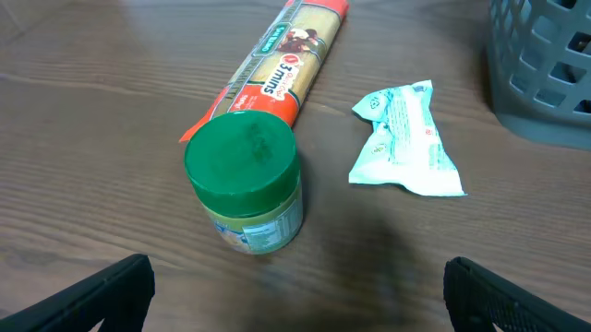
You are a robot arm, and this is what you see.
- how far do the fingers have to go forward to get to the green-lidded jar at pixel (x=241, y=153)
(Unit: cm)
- Approximately 9 centimetres.
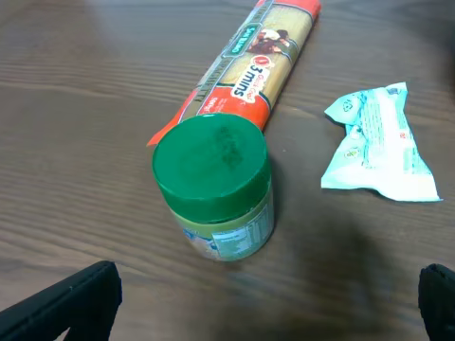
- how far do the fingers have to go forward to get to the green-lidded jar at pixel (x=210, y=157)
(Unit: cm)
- Approximately 9 centimetres.
